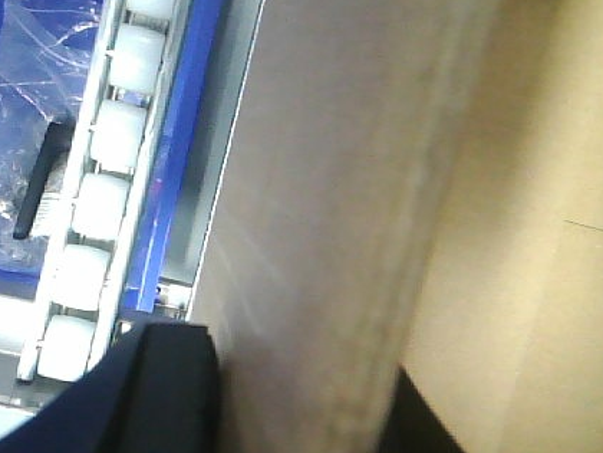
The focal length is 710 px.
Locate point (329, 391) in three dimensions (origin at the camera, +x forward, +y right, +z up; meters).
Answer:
(0.072, 0.003, -0.017)

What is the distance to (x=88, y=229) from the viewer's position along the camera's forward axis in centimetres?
33.7

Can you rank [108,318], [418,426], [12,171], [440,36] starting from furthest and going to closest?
[12,171] → [108,318] → [418,426] → [440,36]

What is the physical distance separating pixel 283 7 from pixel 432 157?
0.278 ft

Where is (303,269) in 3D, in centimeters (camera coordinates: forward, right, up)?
(8.2, 0.0, -0.5)

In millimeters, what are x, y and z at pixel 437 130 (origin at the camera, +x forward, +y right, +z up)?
(63, 12, 8)

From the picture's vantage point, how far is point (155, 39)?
346mm

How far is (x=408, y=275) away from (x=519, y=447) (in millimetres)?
317

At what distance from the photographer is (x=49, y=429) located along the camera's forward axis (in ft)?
0.26

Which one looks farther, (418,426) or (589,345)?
(589,345)

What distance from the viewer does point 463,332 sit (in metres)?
0.34

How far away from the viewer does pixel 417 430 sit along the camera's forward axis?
9.1 cm

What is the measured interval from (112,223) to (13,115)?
55.6cm

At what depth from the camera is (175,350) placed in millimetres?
109

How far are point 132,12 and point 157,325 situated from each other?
0.27 m

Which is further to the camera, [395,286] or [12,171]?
[12,171]

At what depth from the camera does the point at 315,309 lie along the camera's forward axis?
0.08 m

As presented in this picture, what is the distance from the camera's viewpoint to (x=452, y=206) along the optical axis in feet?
1.11

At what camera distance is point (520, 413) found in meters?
0.35

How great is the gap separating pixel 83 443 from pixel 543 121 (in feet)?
0.99

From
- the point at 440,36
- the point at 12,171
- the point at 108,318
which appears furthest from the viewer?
the point at 12,171

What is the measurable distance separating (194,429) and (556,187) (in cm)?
28.9

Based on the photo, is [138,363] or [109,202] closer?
[138,363]
